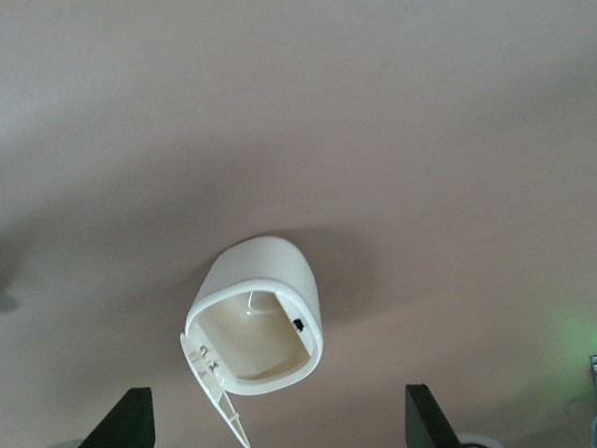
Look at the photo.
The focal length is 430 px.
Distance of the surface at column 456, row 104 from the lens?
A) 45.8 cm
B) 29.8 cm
A
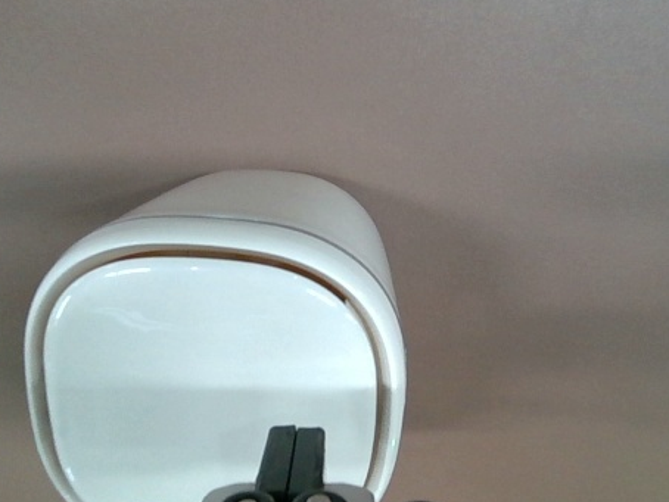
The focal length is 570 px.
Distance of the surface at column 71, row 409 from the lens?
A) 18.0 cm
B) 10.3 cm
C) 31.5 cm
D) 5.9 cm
A
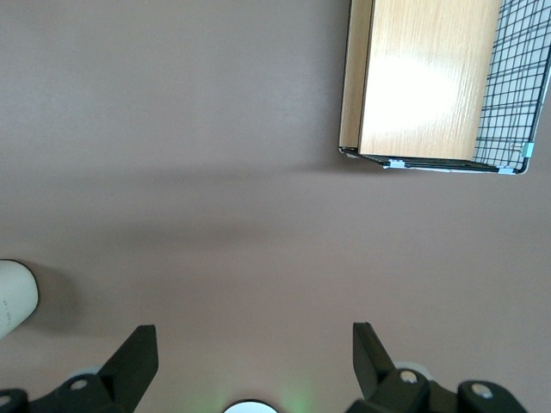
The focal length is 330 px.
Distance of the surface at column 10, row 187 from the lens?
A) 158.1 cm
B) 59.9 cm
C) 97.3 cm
B
